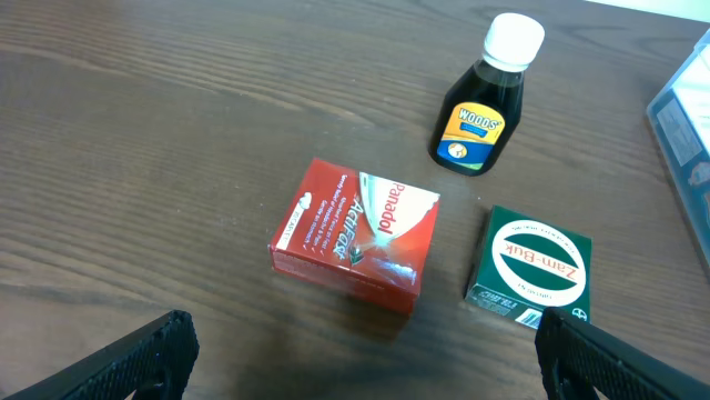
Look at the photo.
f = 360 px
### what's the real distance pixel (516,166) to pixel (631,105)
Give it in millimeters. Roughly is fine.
About 176 mm apart.

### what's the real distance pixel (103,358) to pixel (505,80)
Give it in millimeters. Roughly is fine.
About 231 mm apart.

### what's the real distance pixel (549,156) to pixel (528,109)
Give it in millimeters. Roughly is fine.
About 61 mm apart.

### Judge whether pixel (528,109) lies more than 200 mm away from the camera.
Yes.

